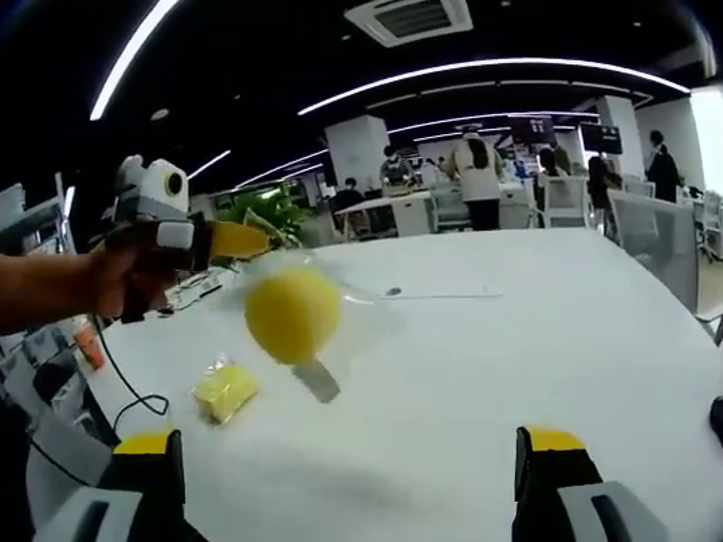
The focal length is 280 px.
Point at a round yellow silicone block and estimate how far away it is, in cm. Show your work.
Location: (295, 306)
Edges: (259, 283), (327, 341)
Span in pixels = sqrt((327 - 259)^2 + (341 - 283)^2) = 89 px
Physical span: about 7.0 cm
Depth = focal length * physical span / span in pixels = 280 * 7.0 / 89 = 22.0 cm
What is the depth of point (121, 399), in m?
0.488
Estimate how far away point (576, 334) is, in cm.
34.0
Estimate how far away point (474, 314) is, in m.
0.483
